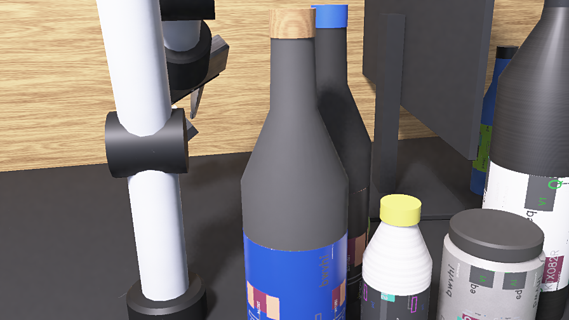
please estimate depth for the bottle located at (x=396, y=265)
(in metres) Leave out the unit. 0.358
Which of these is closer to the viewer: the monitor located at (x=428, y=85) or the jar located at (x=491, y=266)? jar
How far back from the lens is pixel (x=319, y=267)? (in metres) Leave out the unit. 0.324
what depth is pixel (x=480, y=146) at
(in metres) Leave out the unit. 0.757
